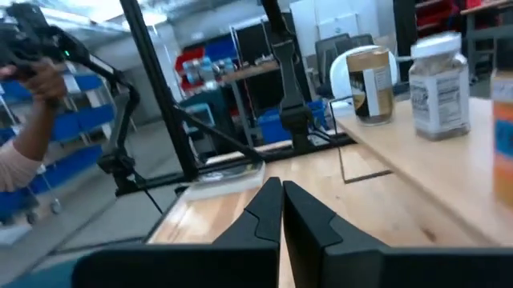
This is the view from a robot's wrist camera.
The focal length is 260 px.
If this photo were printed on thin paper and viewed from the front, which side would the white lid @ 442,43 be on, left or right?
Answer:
Right.
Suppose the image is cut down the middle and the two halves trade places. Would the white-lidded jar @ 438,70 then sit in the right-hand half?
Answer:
No.
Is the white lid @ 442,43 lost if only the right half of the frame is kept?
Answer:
No.
